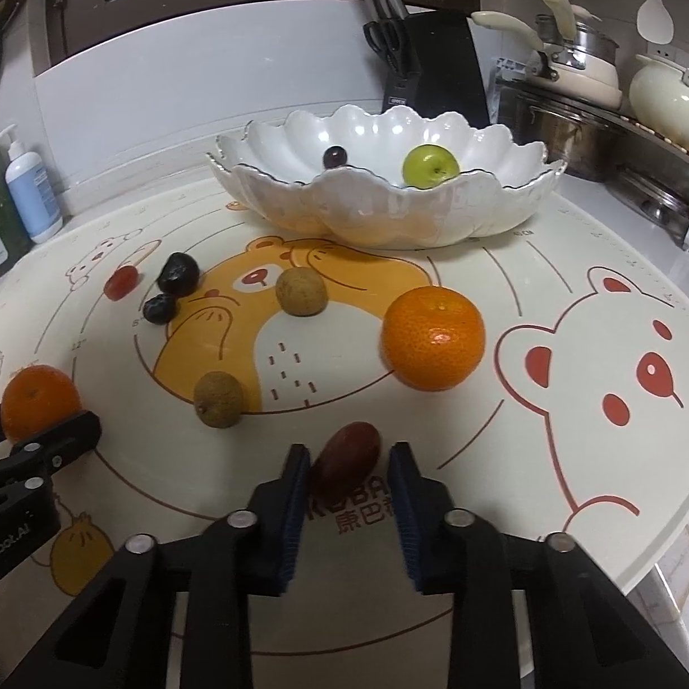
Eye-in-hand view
- the reddish-brown oval fruit width: 1.9 cm.
- depth at the reddish-brown oval fruit: 11.7 cm.
- the reddish-brown oval fruit end-to-end length: 3.6 cm.
